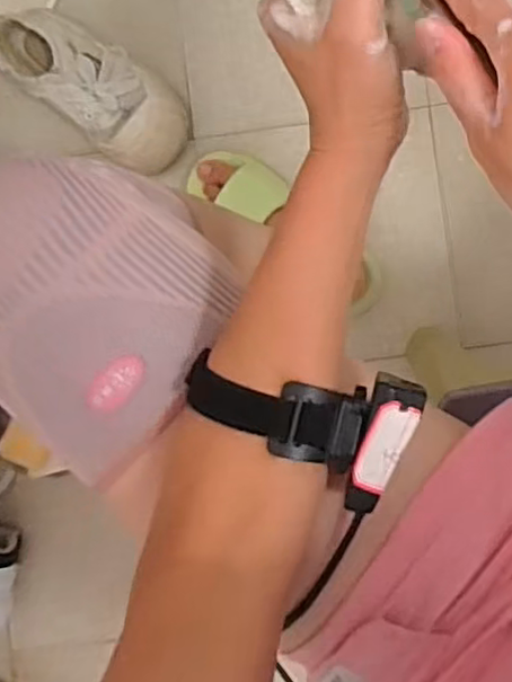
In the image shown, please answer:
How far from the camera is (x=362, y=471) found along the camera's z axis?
15.15 inches

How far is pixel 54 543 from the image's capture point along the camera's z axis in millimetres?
988

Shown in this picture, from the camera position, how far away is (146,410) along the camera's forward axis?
1.314 ft

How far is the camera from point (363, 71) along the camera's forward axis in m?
0.305

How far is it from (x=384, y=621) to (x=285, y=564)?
0.096 m

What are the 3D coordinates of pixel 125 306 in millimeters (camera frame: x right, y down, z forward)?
(-64, -22, 390)

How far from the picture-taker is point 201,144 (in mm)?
864

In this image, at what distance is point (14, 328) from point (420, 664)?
29.2 cm

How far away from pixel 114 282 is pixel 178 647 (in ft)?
0.565

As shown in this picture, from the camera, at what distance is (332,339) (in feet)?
1.195

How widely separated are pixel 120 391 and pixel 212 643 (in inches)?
5.04

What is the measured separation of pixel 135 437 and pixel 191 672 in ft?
0.399

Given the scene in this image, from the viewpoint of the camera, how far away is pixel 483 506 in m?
0.442

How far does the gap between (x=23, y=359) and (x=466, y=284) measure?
547mm

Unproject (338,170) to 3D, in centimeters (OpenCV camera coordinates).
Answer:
(4.1, -8.4, 33.4)

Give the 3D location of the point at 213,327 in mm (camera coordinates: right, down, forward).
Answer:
(-20, -11, 411)

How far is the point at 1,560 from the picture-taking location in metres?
0.929

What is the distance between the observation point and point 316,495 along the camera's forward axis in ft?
1.272
